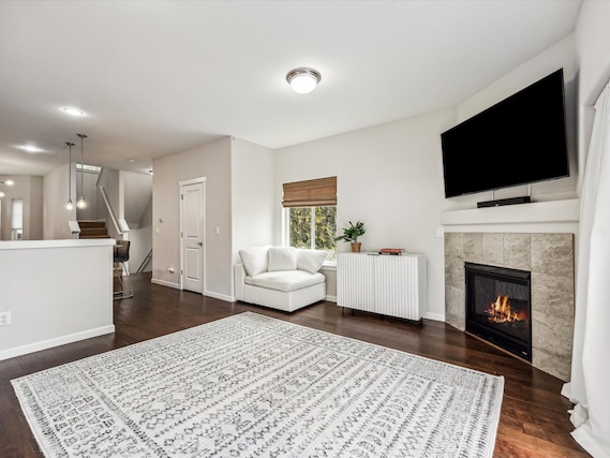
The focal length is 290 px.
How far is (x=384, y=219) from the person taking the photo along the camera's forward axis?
4229 mm

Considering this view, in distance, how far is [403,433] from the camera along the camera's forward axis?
5.46 ft

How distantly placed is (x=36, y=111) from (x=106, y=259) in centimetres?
212

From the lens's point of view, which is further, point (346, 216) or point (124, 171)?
point (124, 171)

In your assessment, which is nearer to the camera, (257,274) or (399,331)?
(399,331)

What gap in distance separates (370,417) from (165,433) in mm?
1203

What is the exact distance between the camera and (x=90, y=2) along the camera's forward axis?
6.07 feet

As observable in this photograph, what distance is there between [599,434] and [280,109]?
3.82 m

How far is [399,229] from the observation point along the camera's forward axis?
13.4 ft

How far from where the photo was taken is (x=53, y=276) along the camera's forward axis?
287cm

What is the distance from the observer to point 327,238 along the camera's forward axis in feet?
16.2

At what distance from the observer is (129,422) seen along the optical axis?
5.57 feet

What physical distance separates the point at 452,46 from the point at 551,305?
2267 mm

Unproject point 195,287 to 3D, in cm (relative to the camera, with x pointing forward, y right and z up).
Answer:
(524, -201, -108)

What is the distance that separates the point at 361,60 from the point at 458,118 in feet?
5.48

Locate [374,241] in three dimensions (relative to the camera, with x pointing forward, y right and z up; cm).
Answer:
(432, 102, -19)

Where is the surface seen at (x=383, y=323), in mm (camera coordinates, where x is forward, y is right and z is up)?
(3689, 978, -1186)

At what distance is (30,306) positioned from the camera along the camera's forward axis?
2722 millimetres

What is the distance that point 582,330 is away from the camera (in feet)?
6.51

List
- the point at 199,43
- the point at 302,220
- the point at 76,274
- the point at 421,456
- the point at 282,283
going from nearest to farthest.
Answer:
the point at 421,456 → the point at 199,43 → the point at 76,274 → the point at 282,283 → the point at 302,220

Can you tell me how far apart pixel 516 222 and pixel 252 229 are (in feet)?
11.9

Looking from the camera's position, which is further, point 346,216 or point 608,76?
point 346,216

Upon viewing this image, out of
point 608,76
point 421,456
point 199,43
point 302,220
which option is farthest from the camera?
point 302,220
